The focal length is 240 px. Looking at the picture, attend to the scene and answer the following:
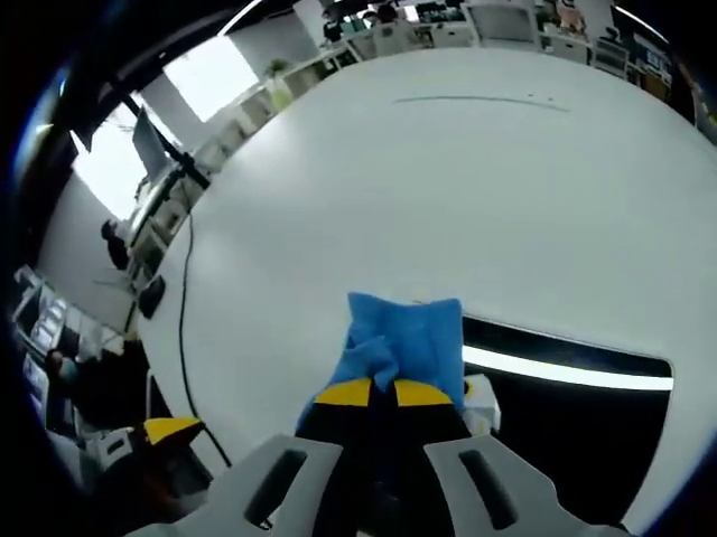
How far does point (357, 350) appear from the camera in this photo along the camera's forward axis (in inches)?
4.25

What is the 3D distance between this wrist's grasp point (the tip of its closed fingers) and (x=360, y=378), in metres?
0.031

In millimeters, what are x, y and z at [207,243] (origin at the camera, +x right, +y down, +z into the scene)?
(-259, -50, 310)

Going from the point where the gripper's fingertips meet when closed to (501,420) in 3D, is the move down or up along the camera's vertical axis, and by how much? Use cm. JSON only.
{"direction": "down", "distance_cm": 2.3}

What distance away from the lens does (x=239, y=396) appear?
0.163m

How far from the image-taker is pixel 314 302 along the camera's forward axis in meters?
0.181

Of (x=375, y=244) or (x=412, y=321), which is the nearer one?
(x=412, y=321)

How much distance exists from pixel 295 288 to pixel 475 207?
0.535 ft

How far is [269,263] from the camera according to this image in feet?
0.732

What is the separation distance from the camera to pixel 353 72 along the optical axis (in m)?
0.593

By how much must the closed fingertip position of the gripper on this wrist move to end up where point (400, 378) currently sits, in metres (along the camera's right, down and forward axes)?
(0.003, -0.006, -0.025)

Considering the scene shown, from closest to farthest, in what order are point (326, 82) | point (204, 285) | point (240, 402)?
point (240, 402)
point (204, 285)
point (326, 82)

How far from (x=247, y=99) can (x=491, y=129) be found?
452.8cm

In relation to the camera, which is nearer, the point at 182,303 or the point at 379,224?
the point at 379,224

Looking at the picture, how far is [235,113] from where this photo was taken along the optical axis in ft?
9.851

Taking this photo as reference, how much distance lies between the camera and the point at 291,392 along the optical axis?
0.493 ft

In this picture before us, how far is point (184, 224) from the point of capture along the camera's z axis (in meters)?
0.429

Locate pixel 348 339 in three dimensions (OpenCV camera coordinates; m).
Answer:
(-0.011, 0.034, 0.119)

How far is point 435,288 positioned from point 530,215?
0.322 ft

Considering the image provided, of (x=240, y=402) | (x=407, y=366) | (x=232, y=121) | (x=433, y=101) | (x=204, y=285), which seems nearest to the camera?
(x=407, y=366)

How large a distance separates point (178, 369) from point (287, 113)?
66.9cm

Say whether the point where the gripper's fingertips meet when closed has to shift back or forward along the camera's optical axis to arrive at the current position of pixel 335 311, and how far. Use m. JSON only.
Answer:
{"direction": "forward", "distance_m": 0.042}

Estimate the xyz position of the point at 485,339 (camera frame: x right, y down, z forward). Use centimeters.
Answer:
(6.5, 3.7, 11.9)

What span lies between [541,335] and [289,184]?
316 millimetres

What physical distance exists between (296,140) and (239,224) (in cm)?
20.1

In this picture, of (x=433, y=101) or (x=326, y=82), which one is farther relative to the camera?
(x=326, y=82)

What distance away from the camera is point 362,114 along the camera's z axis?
1.086 feet
